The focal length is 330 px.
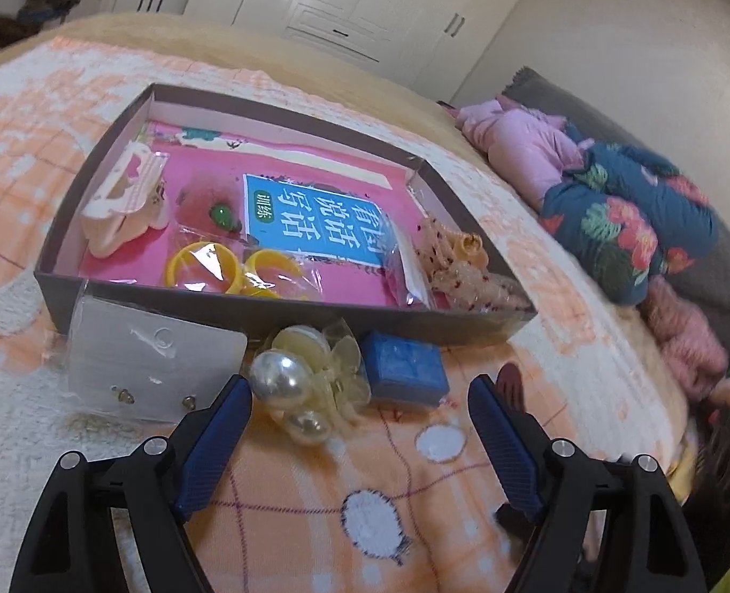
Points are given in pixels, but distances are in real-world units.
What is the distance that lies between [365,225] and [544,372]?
19.5 centimetres

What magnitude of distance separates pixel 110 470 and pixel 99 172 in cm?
15.1

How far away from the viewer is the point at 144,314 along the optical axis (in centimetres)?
8.6

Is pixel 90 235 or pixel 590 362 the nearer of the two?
pixel 90 235

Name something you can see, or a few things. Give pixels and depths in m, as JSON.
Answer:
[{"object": "small blue case", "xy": [407, 368], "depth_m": 0.149}, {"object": "box", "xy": [273, 315], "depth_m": 0.122}, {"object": "earring card", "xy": [155, 368], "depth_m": 0.090}, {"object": "pearl hair clip", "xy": [305, 379], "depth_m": 0.109}]

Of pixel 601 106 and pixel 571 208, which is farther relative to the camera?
pixel 601 106

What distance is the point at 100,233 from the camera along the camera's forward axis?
0.372 feet

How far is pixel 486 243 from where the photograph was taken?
28.5cm

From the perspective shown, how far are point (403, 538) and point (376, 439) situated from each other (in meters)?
0.048

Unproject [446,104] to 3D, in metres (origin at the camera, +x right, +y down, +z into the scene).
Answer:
(0.629, -1.468, 2.167)

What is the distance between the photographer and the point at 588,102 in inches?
56.07

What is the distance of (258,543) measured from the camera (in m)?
0.084

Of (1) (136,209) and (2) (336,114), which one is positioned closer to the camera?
(1) (136,209)

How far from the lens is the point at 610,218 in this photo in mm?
569

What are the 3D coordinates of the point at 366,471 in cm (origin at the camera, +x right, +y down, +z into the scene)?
(0.1, 7.3, 12.4)

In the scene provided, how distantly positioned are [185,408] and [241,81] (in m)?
0.464

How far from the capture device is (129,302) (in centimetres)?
8.9

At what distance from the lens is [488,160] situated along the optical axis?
3.222 feet
